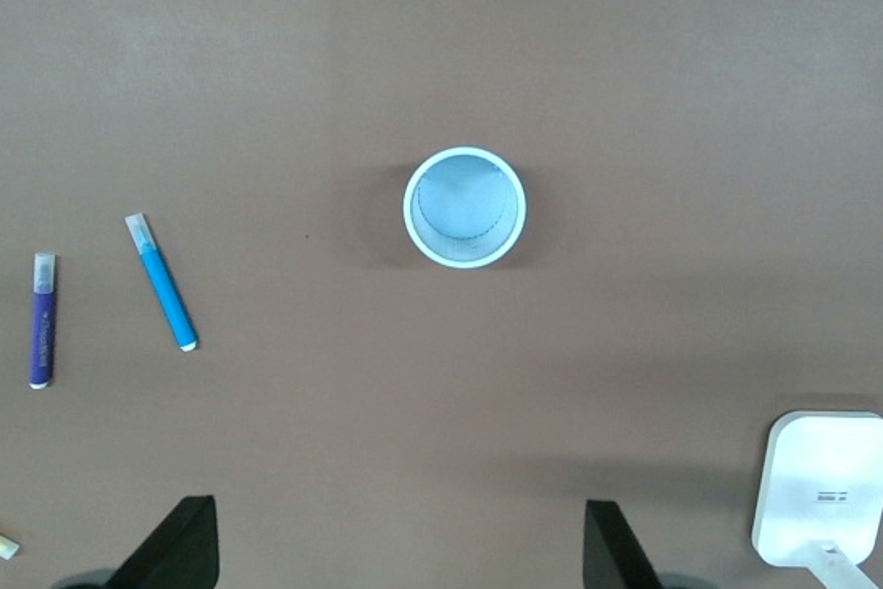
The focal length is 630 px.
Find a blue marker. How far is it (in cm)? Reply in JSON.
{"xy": [152, 262], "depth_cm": 56.2}
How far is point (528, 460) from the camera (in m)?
0.619
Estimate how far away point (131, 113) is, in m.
0.537
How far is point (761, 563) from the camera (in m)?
0.648
